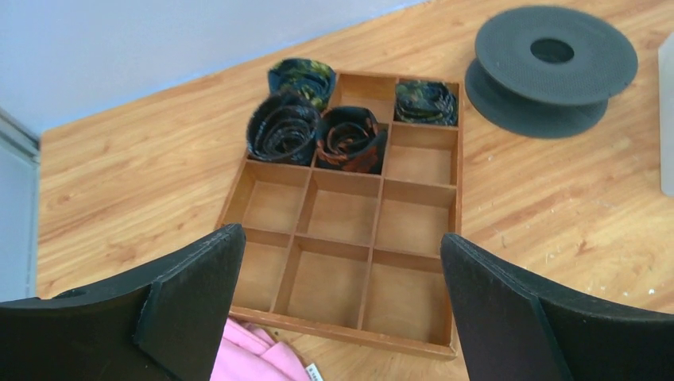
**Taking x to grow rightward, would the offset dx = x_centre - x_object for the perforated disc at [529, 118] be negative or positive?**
negative

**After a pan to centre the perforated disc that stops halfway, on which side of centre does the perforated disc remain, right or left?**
right

